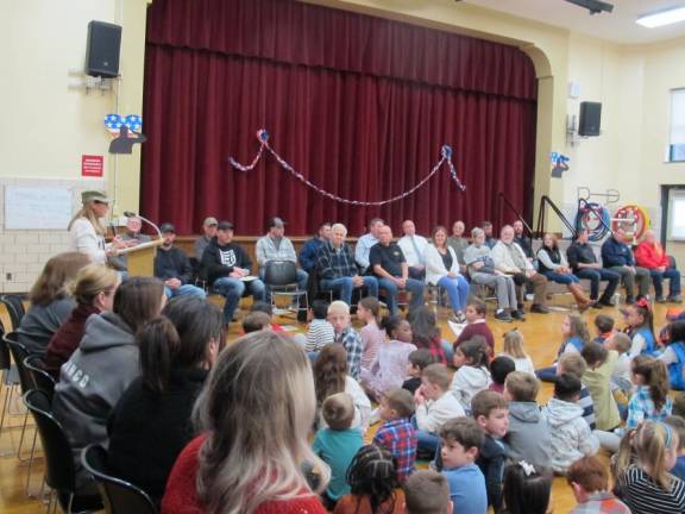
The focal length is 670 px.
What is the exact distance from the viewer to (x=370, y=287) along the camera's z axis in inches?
297

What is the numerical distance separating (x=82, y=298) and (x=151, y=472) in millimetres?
1254

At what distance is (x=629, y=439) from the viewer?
2.50 m

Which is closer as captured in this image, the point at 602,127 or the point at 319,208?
the point at 319,208

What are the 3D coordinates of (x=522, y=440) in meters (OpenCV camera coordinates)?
(0.82, 0.84, 3.10)

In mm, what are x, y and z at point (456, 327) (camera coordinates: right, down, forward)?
(1029, 641, 6121)

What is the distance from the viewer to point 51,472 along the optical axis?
219cm

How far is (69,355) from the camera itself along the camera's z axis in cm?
281

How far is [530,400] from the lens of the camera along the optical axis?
3.23m

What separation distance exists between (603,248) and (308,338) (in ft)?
21.8

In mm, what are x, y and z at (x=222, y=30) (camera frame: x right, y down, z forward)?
(-1555, -2948, 8770)

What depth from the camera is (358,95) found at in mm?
10088

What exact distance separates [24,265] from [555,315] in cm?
633

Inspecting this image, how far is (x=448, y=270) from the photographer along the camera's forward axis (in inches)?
322

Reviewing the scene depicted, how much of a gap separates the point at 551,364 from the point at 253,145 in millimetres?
5164

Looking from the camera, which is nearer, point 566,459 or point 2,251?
point 566,459

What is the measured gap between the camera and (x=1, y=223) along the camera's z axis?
742cm

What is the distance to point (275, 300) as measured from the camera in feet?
27.8

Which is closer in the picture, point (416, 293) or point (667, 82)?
point (416, 293)

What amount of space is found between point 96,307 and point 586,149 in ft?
36.1

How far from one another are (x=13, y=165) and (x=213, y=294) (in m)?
2.62

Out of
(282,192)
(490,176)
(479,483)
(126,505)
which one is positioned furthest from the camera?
(490,176)

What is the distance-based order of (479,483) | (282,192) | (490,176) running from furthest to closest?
1. (490,176)
2. (282,192)
3. (479,483)
